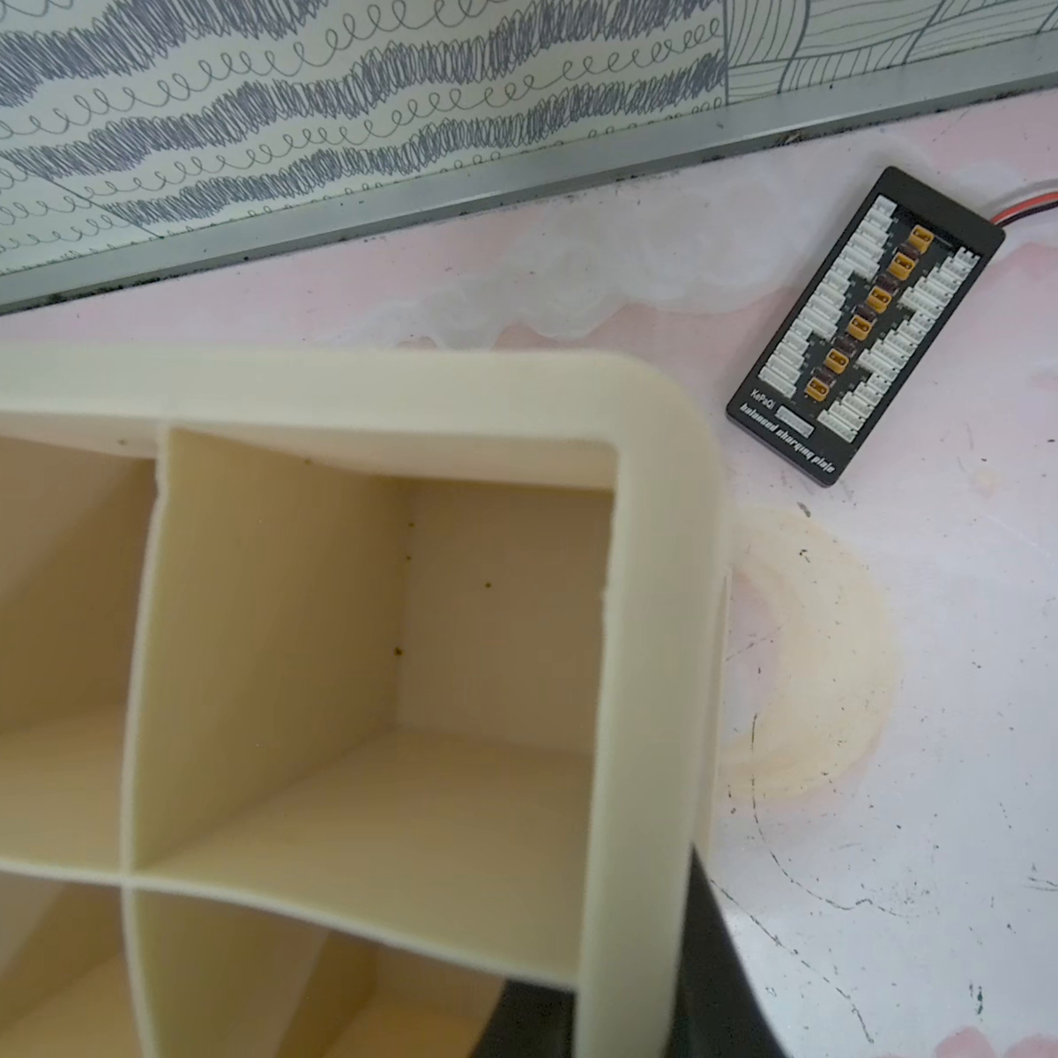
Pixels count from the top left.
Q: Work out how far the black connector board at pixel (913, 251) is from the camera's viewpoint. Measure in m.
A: 0.298m
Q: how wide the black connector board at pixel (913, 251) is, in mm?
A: 66mm
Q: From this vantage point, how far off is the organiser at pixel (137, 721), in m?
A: 0.086m
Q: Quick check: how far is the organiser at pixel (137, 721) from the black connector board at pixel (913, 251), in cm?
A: 34.1cm
